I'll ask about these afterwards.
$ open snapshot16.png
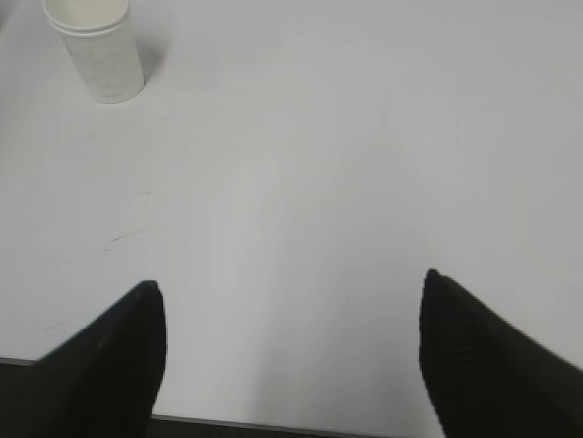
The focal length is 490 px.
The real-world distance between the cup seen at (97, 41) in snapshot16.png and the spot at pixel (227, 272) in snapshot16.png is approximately 207 mm.
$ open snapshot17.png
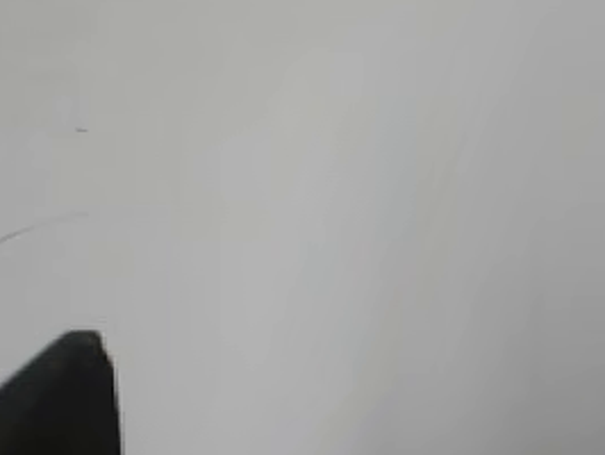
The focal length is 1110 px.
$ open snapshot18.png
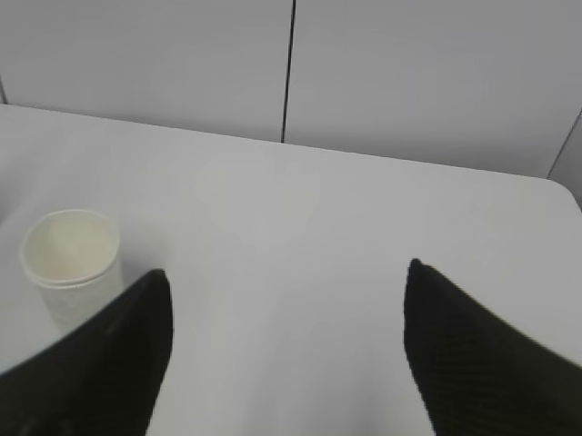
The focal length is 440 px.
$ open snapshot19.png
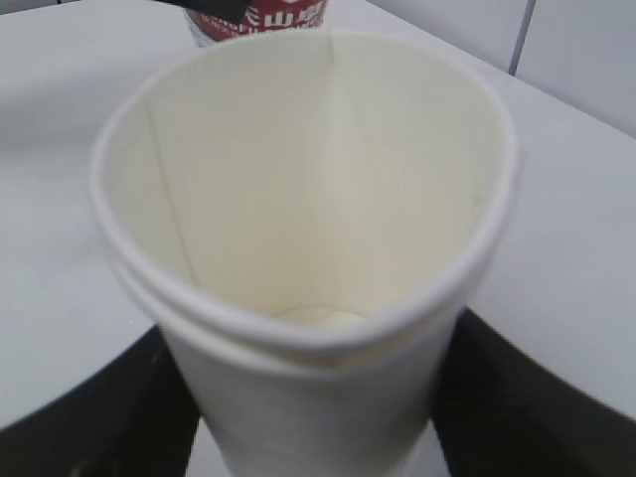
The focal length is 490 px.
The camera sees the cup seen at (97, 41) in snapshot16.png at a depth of 383 mm.
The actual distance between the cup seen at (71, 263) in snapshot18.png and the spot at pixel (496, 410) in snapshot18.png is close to 361 mm.
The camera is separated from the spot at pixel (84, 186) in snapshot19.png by 323 mm.
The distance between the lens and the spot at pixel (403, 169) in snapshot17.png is 390 mm.
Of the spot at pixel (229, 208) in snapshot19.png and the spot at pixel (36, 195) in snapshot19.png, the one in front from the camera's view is the spot at pixel (229, 208) in snapshot19.png.
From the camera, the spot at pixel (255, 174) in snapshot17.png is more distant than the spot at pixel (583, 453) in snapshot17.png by 59 mm.
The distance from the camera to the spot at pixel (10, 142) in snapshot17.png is 407 mm.
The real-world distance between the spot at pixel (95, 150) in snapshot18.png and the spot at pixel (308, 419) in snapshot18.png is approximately 420 mm.
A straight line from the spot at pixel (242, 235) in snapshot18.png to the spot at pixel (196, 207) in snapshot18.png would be 69 mm long.
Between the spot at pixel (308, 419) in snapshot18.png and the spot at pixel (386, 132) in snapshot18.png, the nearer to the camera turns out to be the spot at pixel (308, 419) in snapshot18.png.
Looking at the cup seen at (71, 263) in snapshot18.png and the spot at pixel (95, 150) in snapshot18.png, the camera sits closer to the cup seen at (71, 263) in snapshot18.png.
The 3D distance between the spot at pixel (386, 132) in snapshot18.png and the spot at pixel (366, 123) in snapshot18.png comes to 31 mm.
